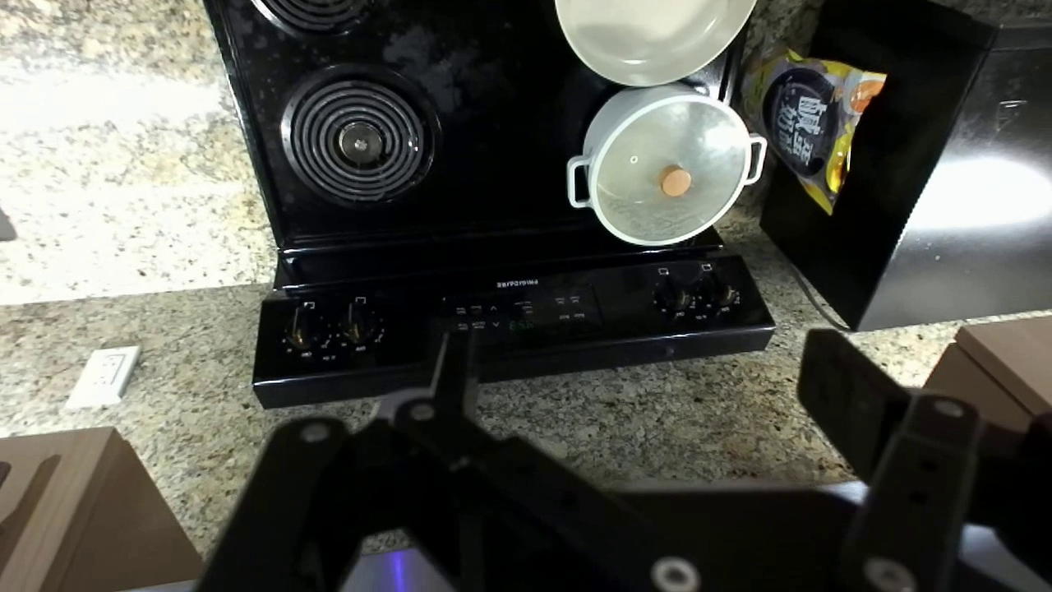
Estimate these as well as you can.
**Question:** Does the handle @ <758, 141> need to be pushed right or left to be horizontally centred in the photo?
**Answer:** Left.

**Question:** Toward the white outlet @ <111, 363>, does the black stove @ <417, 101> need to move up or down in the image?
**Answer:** Down.

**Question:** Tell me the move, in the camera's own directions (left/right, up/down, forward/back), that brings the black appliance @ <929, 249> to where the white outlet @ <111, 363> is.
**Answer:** 120 centimetres to the left, 17 centimetres down and 4 centimetres forward.

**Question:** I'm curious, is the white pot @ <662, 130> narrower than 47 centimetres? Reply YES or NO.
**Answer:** YES.

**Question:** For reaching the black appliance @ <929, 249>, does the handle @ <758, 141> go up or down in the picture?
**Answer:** Down.

